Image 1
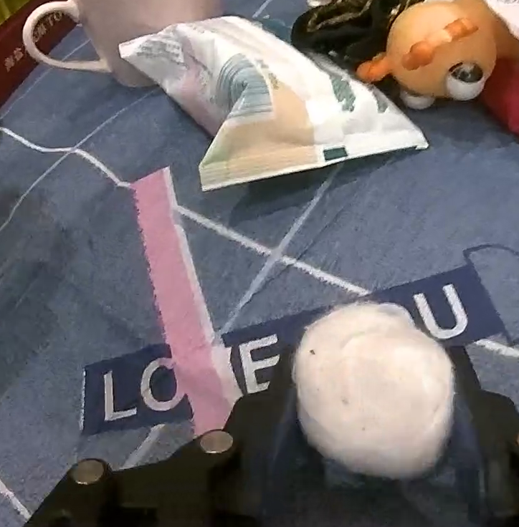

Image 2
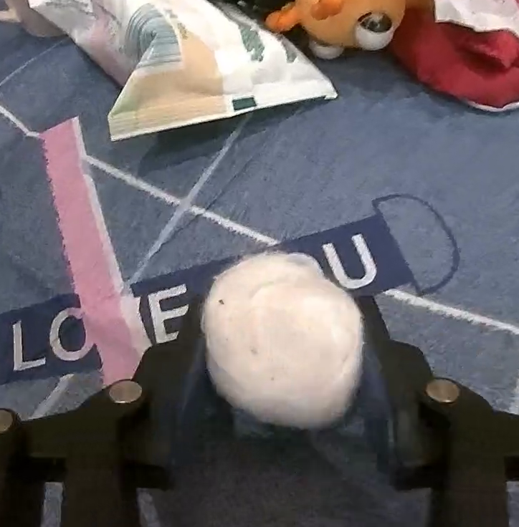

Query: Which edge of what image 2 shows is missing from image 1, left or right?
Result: Right
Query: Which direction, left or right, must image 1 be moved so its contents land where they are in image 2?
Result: Left
